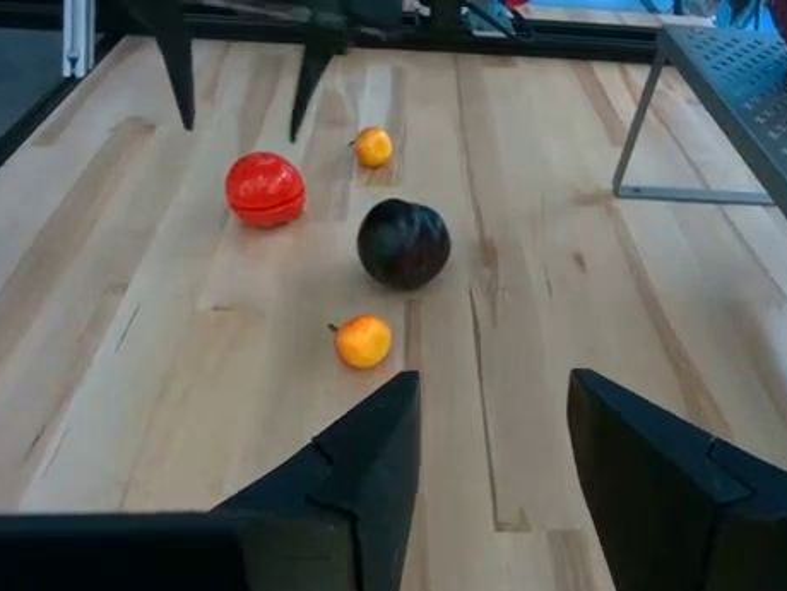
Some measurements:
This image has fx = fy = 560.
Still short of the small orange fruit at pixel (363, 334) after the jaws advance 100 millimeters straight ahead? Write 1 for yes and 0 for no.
1
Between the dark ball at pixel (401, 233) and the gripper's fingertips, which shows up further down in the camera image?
The gripper's fingertips are further down in the camera image.
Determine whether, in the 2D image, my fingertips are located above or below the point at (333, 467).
In the 2D image, the fingertips are above the point at (333, 467).
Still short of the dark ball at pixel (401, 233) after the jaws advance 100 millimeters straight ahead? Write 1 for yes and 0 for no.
1
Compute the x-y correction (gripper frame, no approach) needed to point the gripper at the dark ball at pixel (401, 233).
To line the gripper up with the dark ball at pixel (401, 233) in its own frame, it should move 1.7 inches left and 0.8 inches down.
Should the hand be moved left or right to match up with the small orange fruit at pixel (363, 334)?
Going by the photo, left.
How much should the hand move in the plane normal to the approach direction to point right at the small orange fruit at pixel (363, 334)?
The gripper should go 2.4 inches left and 2.7 inches down.
